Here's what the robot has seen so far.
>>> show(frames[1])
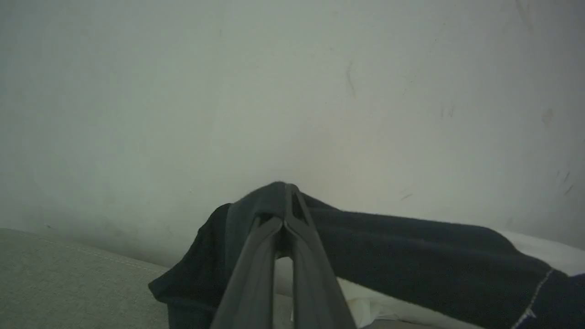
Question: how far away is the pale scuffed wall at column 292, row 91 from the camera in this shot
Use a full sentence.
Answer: In this image, the depth of the pale scuffed wall at column 292, row 91 is roughly 21.5 cm.

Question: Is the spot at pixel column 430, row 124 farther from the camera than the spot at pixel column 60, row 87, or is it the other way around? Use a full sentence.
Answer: Between the spot at pixel column 430, row 124 and the spot at pixel column 60, row 87, the object deeper in the scene is the spot at pixel column 60, row 87.

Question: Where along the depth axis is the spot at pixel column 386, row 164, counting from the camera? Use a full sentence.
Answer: The camera sees the spot at pixel column 386, row 164 at a depth of 23.5 cm.

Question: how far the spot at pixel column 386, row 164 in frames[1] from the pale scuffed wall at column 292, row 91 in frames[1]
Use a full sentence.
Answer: The estimated distance from the pale scuffed wall at column 292, row 91 in frames[1] to the spot at pixel column 386, row 164 in frames[1] is 12.2 cm.

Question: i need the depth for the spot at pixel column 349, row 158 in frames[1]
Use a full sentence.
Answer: The camera sees the spot at pixel column 349, row 158 in frames[1] at a depth of 23.8 cm.

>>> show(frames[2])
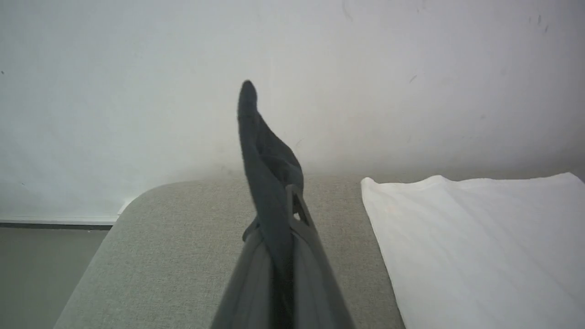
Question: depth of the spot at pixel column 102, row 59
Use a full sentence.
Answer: Measured from the camera, the spot at pixel column 102, row 59 is 39.2 cm away.

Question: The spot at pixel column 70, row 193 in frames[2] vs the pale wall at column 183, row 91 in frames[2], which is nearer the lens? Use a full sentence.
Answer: From the camera's viewpoint, the closer of the spot at pixel column 70, row 193 in frames[2] and the pale wall at column 183, row 91 in frames[2] is the pale wall at column 183, row 91 in frames[2].

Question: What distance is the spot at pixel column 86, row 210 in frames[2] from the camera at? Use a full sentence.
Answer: The spot at pixel column 86, row 210 in frames[2] is at a depth of 67.7 cm.

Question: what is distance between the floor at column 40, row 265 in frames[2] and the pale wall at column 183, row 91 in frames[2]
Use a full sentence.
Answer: A straight line from the floor at column 40, row 265 in frames[2] to the pale wall at column 183, row 91 in frames[2] would be 63.0 cm long.

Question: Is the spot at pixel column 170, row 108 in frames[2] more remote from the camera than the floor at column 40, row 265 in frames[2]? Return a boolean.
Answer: False

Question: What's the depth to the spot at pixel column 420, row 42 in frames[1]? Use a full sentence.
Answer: Along the camera's viewing axis, the spot at pixel column 420, row 42 in frames[1] is 24.9 cm out.

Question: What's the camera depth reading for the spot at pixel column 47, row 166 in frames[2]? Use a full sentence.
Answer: The spot at pixel column 47, row 166 in frames[2] sits 61.2 cm from the camera.

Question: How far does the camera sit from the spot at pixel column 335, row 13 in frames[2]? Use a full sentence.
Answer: The picture puts the spot at pixel column 335, row 13 in frames[2] at a depth of 30.6 cm.

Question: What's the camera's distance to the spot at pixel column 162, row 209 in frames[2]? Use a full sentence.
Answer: The distance between the lens and the spot at pixel column 162, row 209 in frames[2] is 38.0 cm.

